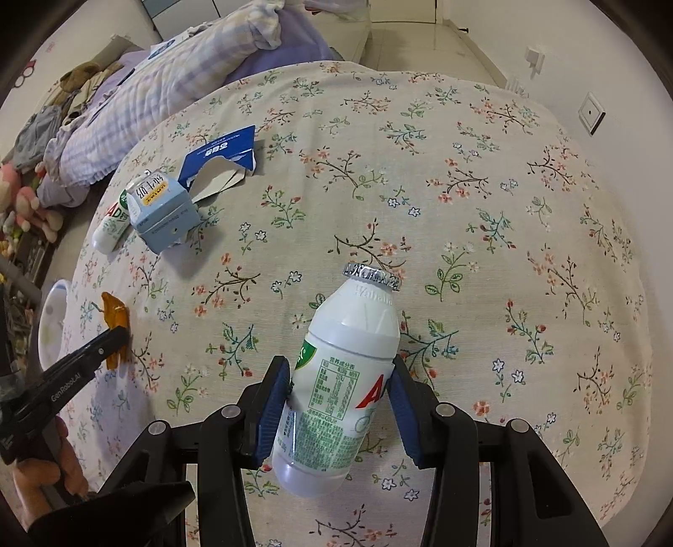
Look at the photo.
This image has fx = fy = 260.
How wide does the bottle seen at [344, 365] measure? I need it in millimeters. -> About 38 millimeters across.
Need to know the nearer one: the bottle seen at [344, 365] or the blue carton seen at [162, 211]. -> The bottle.
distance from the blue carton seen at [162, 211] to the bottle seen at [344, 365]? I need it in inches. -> It comes to 6.8 inches.
